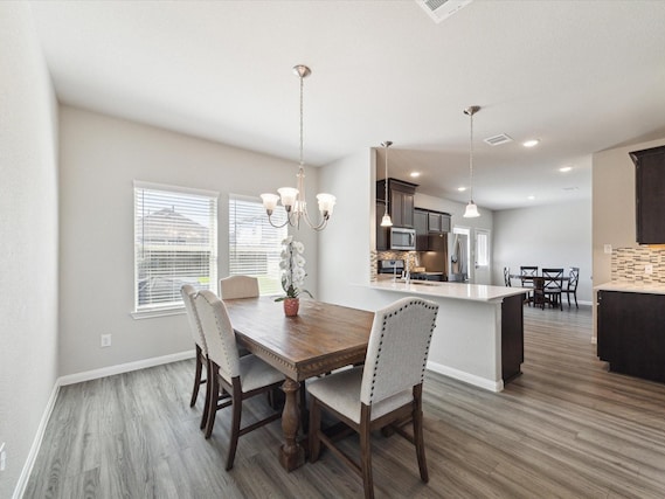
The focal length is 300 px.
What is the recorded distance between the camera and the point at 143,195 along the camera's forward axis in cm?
351

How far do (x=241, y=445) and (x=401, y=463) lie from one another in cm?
107

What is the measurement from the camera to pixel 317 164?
485cm

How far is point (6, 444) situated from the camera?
58.9 inches

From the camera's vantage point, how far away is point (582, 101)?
105 inches

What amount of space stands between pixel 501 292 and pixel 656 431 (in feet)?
4.56

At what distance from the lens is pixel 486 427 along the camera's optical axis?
85.5 inches

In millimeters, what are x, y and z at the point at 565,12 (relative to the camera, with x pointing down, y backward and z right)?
(-1426, -1717, 1403)

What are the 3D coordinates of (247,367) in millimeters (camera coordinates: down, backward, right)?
(846, -2157, -603)

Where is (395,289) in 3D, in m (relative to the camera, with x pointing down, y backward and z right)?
(0.47, -3.47, 0.76)

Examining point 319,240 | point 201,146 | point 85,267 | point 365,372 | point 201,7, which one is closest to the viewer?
point 365,372

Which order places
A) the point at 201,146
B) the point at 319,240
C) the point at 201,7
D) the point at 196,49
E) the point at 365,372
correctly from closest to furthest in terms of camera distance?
the point at 365,372
the point at 201,7
the point at 196,49
the point at 201,146
the point at 319,240

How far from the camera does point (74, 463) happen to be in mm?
1926

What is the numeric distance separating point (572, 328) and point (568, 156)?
2.90 metres

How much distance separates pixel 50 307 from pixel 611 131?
19.6ft

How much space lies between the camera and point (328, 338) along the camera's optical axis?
184cm

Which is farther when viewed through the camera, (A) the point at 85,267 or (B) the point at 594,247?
(B) the point at 594,247

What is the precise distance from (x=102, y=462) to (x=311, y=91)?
3128mm

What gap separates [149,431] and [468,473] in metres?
2.19

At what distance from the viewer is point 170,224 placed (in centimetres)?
367

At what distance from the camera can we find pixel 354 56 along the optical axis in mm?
2207

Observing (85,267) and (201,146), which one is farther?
(201,146)

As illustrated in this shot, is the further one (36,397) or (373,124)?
(373,124)
